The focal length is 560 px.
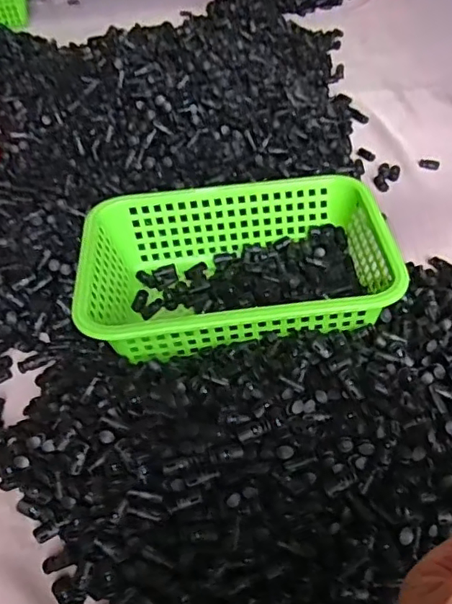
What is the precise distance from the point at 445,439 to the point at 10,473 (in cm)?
35.1

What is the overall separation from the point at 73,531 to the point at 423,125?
31.89 inches

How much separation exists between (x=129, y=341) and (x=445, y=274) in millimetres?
348

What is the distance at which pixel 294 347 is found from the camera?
48.4cm

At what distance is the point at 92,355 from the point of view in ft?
1.874

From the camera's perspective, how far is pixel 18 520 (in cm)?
43.6

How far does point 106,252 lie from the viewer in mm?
625

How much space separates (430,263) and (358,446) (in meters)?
0.311

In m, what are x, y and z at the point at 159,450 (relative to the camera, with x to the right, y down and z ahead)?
(-0.049, 0.112, 0.412)

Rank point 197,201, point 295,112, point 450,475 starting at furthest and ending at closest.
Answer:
point 295,112 → point 197,201 → point 450,475

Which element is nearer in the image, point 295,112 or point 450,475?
point 450,475

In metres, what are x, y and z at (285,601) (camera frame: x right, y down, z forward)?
(0.039, 0.201, 0.343)

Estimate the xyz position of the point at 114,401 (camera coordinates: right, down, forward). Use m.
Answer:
(-0.091, 0.085, 0.468)

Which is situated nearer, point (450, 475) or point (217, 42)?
point (450, 475)

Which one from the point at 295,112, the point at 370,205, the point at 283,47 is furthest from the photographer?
the point at 283,47

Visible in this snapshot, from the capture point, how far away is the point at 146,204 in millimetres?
658

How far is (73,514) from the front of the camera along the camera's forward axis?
0.412m

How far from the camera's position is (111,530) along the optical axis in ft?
1.289

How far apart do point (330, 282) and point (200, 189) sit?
183 mm

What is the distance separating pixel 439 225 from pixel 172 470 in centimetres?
48.9

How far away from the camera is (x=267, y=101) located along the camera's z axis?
2.676 ft

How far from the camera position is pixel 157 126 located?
2.423 ft

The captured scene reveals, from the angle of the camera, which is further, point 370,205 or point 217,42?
point 217,42
